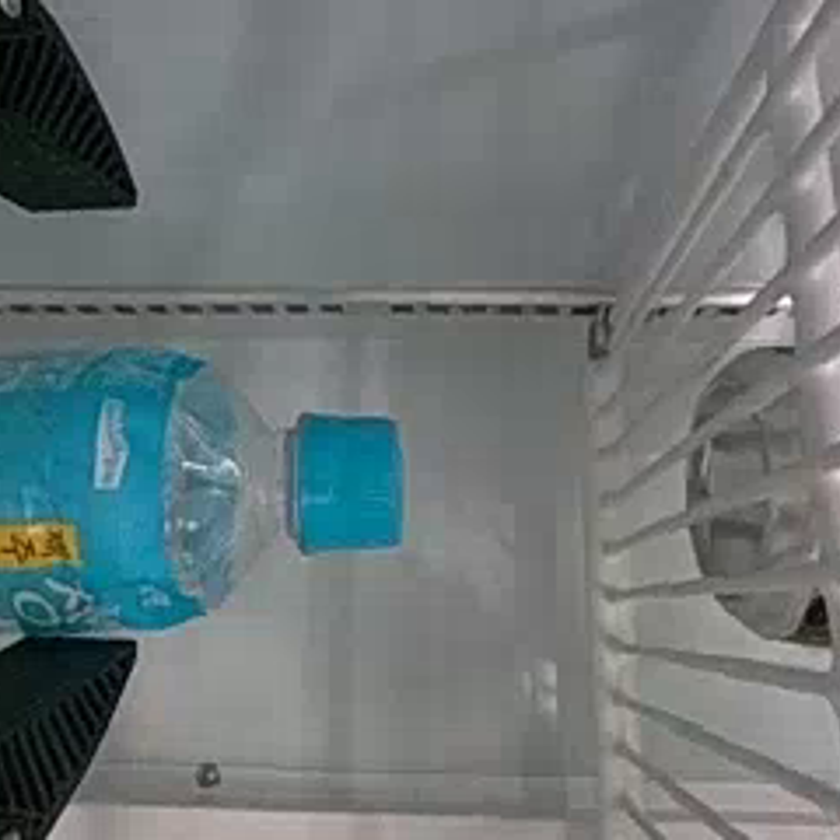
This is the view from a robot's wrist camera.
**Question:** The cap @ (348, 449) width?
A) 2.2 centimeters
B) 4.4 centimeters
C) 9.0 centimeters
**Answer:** A

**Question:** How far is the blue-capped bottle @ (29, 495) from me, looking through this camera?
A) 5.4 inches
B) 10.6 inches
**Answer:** A

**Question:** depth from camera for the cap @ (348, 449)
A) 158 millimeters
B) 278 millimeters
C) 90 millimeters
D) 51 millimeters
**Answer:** A

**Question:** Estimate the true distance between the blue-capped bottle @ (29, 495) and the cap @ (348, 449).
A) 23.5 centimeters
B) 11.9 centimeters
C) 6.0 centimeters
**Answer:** C

